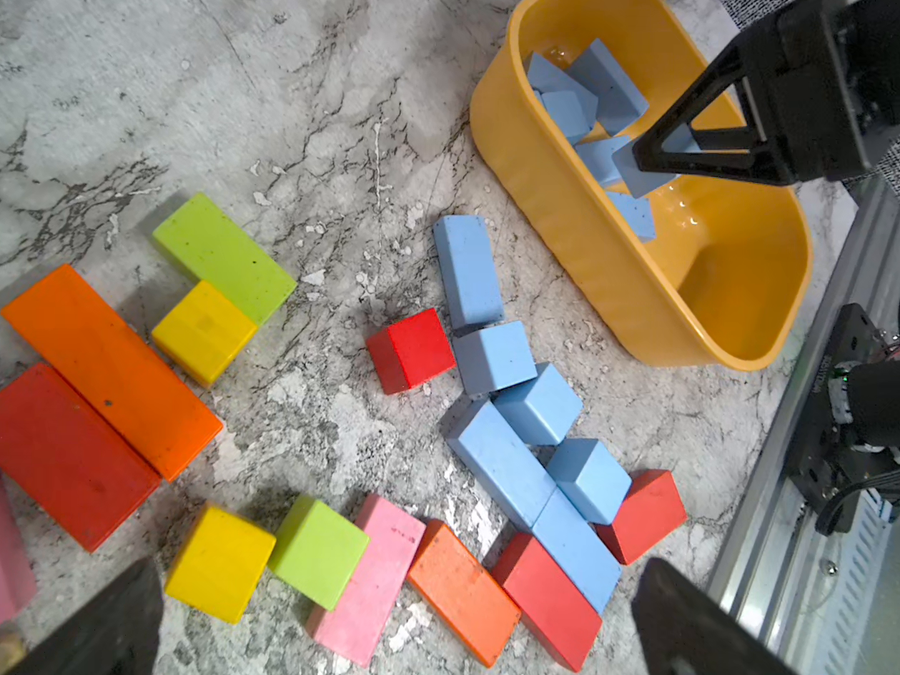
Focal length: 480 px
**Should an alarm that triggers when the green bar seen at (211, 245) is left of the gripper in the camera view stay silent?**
No

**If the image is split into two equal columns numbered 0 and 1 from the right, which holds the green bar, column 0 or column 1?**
Column 1

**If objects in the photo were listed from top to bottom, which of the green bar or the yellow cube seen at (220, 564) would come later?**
The yellow cube

